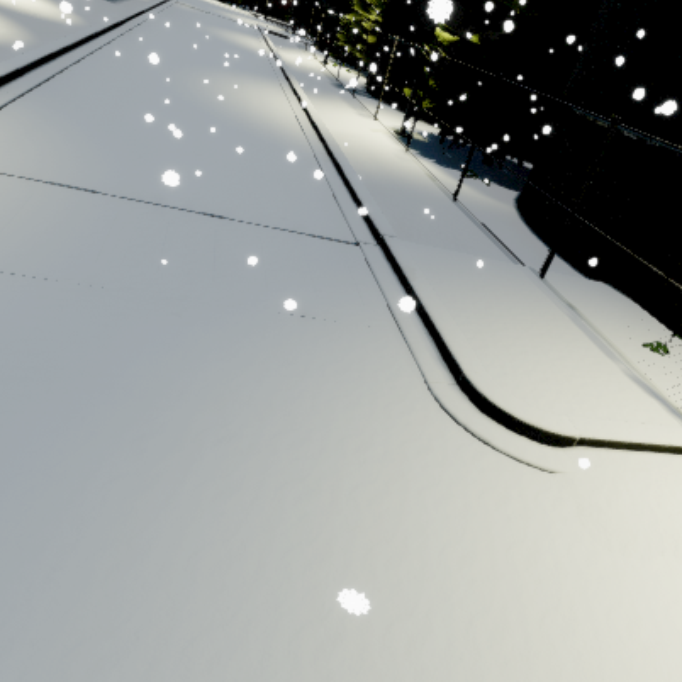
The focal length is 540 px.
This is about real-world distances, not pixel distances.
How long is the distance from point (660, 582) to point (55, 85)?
15741mm

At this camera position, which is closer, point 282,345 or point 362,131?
point 282,345

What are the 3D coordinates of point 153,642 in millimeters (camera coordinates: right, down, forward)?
(-1107, 1800, 3237)

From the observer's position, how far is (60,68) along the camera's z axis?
15.3 metres

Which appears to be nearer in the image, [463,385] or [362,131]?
[463,385]

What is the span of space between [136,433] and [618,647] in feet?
13.8

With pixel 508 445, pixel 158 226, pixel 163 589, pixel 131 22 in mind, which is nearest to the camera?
pixel 163 589

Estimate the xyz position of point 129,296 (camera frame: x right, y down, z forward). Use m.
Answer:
(-2.42, -0.50, 6.54)

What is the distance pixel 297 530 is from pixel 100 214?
6085mm

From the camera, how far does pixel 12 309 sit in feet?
18.8

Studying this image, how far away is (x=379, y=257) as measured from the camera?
962cm

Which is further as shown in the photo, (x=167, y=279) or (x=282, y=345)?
(x=167, y=279)

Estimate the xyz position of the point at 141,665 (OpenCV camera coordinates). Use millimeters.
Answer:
(-1132, 1866, 3109)

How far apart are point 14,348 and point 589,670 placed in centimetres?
553

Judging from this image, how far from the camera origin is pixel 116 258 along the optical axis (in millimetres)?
7231

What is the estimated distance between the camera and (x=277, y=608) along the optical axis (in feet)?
11.8

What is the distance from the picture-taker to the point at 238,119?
53.9 feet

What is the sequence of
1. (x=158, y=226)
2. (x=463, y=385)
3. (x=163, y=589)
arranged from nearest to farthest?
(x=163, y=589) → (x=463, y=385) → (x=158, y=226)

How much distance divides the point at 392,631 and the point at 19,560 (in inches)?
96.2

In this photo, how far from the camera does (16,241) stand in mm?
6961

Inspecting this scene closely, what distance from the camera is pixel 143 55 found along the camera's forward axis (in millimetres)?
21327

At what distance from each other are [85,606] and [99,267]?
4599 millimetres

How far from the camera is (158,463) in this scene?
4446 mm
